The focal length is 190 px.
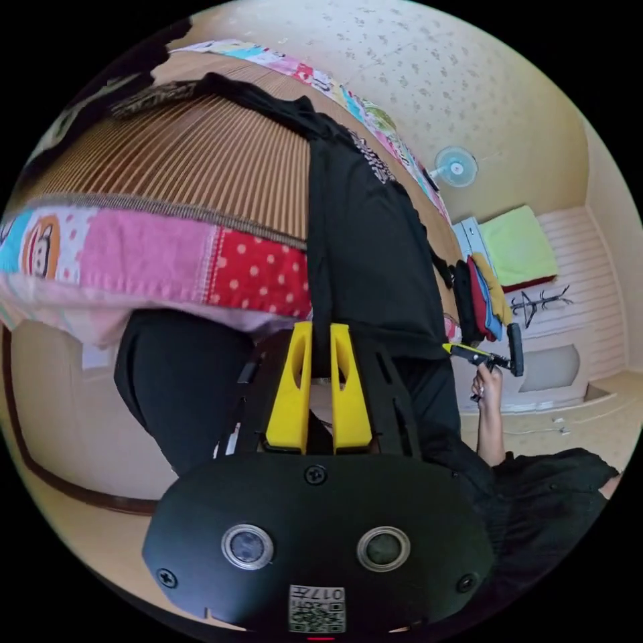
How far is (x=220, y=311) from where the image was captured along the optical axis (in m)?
0.158

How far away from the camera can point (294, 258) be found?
7.19 inches

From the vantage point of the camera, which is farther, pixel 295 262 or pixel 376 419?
pixel 295 262

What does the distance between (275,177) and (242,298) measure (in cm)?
15.5

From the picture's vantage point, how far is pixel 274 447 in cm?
6.0

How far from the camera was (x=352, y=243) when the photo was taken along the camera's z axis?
0.239 meters

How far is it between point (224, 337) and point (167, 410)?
0.274 ft

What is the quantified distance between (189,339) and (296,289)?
11.4 cm

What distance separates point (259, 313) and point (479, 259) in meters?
0.937

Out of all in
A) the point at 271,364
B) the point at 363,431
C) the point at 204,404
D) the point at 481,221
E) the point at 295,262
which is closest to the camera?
the point at 363,431

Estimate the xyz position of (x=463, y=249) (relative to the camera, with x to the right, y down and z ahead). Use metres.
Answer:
(1.672, -0.935, 1.810)

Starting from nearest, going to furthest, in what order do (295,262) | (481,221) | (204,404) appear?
(204,404), (295,262), (481,221)

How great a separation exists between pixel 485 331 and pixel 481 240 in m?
1.868

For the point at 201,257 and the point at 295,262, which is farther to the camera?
the point at 295,262

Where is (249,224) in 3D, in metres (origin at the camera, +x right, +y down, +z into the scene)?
(-0.071, -0.096, 0.153)

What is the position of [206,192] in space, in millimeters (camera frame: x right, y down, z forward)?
(-111, -125, 128)

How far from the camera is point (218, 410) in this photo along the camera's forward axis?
0.429ft

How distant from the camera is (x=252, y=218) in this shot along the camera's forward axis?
0.155m

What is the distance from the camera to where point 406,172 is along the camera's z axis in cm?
71.0

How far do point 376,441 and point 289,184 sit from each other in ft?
0.866

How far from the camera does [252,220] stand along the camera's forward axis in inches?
6.12

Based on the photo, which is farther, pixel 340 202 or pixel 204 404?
pixel 340 202

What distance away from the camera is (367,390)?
0.079 m
